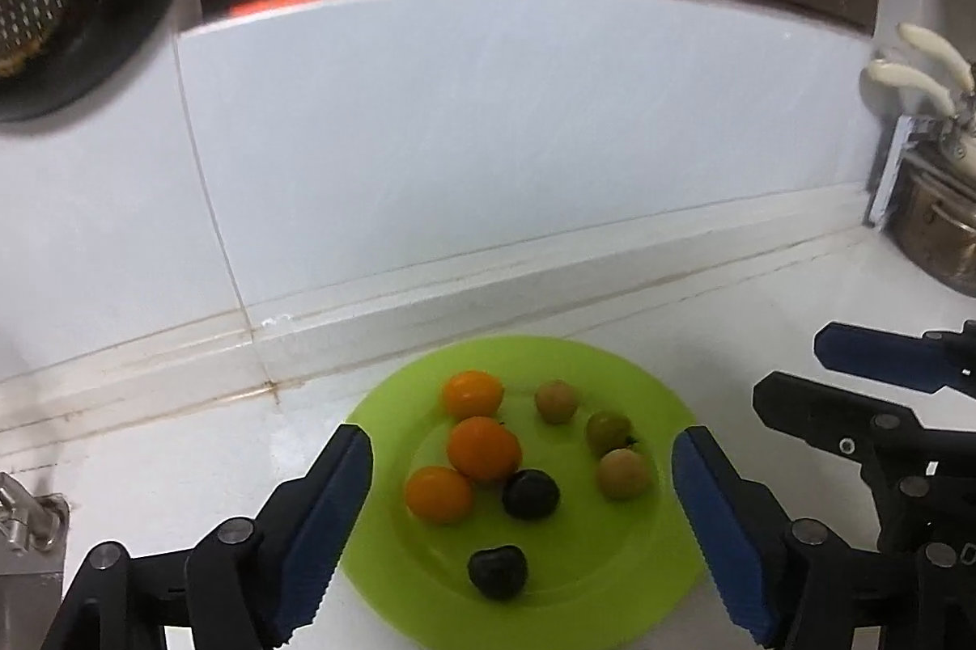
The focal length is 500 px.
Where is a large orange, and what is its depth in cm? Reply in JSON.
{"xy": [485, 449], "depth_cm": 25.1}
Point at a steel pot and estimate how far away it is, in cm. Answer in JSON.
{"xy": [943, 230], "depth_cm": 43.0}
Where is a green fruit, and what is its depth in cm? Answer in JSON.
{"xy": [606, 427], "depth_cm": 27.6}
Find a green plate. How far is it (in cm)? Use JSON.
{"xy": [610, 569], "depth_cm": 22.4}
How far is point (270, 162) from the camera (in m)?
0.26
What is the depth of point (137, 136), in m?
0.21
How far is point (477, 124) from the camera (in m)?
0.30
